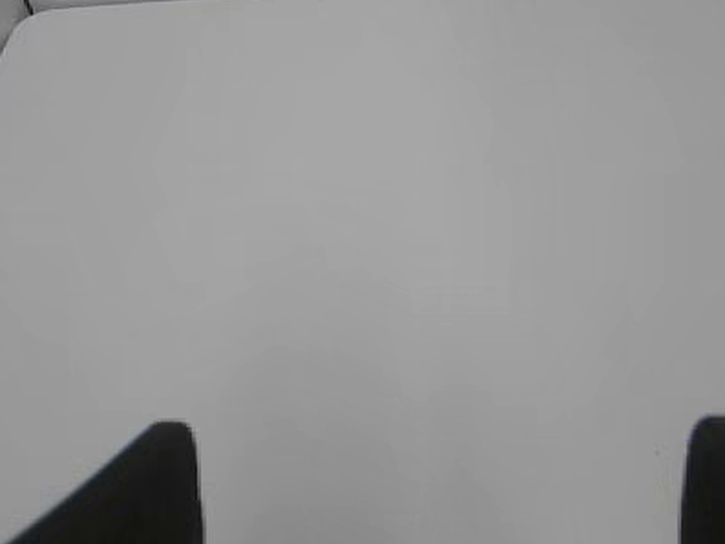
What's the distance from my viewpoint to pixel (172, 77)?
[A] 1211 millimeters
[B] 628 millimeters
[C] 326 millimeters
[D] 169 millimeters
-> B
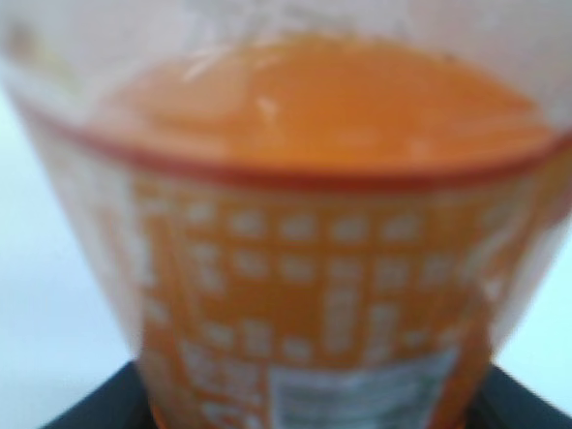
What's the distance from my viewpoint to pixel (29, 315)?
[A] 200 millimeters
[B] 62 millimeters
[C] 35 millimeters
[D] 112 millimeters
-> A
